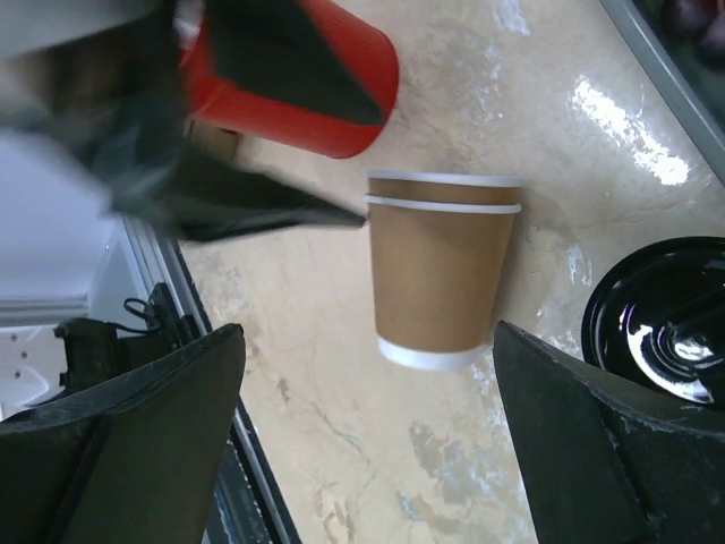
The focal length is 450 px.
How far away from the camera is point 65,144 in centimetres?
9.8

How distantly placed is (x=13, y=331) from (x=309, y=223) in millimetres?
364

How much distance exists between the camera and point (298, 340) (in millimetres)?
409

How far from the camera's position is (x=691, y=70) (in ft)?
0.664

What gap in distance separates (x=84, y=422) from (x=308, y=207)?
0.355 ft

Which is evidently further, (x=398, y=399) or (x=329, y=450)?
(x=329, y=450)

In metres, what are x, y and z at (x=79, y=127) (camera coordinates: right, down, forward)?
(-0.064, -0.033, 0.097)

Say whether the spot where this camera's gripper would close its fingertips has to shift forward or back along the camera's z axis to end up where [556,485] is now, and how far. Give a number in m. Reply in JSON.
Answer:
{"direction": "back", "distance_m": 0.052}

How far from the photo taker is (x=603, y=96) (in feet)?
0.778

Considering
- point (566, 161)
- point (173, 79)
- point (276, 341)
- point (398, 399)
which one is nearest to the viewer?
point (173, 79)

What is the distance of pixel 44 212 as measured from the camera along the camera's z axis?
2.096 ft

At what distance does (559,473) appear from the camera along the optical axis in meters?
0.096

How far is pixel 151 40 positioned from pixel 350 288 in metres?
0.266

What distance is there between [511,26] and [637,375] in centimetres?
21.4

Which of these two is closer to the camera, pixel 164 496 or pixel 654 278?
pixel 164 496

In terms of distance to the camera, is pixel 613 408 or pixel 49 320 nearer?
pixel 613 408

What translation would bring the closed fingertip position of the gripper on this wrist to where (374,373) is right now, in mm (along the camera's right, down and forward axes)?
(4, 55, 197)

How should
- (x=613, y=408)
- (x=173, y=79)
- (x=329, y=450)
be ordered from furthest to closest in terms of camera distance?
(x=329, y=450)
(x=173, y=79)
(x=613, y=408)

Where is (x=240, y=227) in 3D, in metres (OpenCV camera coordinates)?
(-0.053, -0.021, 0.180)

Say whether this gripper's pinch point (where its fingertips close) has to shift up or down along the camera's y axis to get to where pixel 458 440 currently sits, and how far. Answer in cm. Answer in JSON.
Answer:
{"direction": "down", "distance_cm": 9.0}

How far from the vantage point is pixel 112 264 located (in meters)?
0.712

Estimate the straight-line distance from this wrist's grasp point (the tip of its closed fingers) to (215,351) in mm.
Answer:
50

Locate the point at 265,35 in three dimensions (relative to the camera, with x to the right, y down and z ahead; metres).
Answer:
(-0.036, -0.083, 0.151)

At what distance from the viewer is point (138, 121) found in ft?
0.326

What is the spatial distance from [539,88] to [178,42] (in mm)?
206

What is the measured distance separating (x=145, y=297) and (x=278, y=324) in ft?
0.976

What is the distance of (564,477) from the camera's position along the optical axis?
3.68 inches
